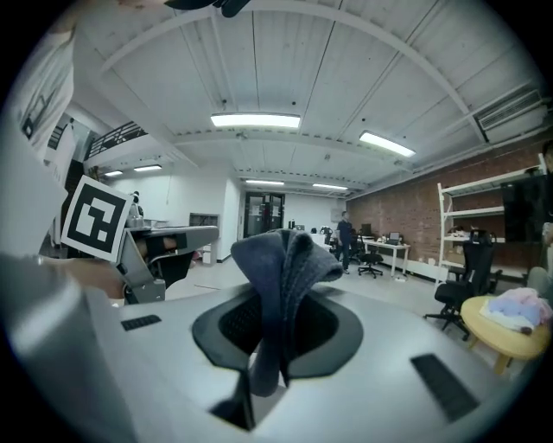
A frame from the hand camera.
between the point at [282, 109] and the point at [195, 275] which is further from camera
=> The point at [195, 275].
Guess how far the point at [226, 134] is from the lens.
=> 2.16 metres.
whats closer to the camera the point at [191, 213] or the point at [196, 266]
=> The point at [196, 266].
Depth to the point at [394, 169], please.
=> 2.88 metres.
